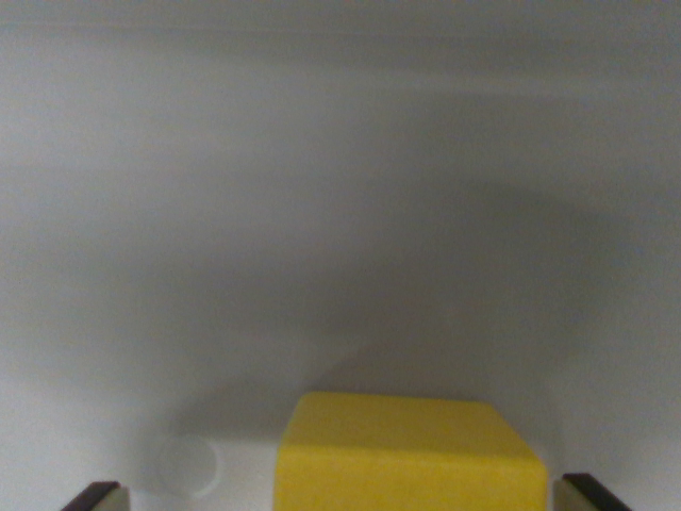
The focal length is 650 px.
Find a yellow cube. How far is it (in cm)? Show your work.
Pixel: (410, 452)
Endpoints: (279, 451), (533, 451)
Apparent size = 533 - 279 = 254 px
True size ~ 4.4 cm
Distance from the camera = focal length * true size / apparent size = 650 * 4.4 / 254 = 11.3 cm
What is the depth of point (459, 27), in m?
0.146
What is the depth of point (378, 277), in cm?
14.8
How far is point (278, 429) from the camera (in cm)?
14.9
